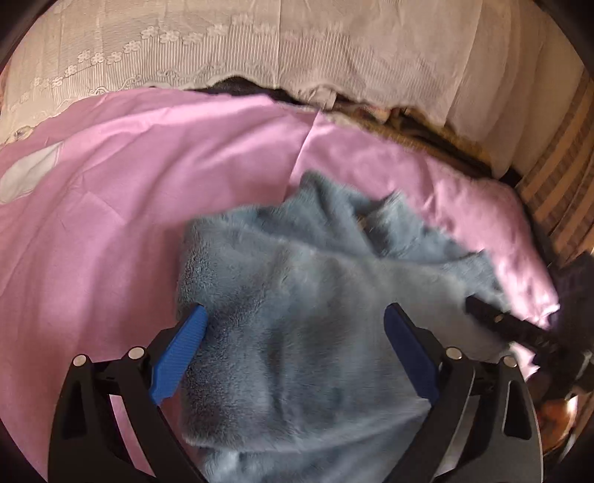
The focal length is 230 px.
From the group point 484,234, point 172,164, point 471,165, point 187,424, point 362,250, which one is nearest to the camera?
point 187,424

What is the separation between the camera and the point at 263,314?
0.122 m

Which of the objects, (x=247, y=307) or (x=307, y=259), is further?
(x=307, y=259)

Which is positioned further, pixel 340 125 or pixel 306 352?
pixel 340 125

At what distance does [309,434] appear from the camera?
0.281 ft

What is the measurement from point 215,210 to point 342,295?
0.471 feet

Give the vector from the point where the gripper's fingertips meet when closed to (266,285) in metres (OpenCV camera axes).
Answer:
(-0.017, -0.011, 0.003)

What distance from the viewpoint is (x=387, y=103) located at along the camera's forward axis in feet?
1.516

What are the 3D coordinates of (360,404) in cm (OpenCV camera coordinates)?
(3.5, 8.7, 9.8)

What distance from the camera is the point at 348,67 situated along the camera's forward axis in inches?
16.03

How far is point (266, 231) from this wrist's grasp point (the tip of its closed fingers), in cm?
7.4

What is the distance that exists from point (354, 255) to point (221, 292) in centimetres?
11.7

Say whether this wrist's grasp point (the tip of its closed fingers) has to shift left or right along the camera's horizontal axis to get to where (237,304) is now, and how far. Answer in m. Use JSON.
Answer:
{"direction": "left", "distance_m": 0.032}

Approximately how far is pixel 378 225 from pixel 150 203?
0.757 feet

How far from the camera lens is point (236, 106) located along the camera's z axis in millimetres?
350

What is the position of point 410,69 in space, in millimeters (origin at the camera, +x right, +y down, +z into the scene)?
(278, -423, 379)

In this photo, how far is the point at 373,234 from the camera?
0.225m

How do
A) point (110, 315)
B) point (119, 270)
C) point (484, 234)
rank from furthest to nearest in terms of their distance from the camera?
point (484, 234), point (119, 270), point (110, 315)

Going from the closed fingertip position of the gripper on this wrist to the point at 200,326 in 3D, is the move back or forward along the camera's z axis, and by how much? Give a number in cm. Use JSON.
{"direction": "back", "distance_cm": 2.8}

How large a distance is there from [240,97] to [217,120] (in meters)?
0.088

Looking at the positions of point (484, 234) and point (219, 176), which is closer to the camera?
point (219, 176)

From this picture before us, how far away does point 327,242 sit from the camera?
194mm

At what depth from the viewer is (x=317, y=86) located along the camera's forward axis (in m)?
0.454

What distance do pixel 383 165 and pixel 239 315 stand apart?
13.49 inches

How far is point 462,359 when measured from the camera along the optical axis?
60 mm

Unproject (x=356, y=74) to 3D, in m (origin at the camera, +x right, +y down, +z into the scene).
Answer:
(0.145, -0.399, 0.417)

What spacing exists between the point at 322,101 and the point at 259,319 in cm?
54.3
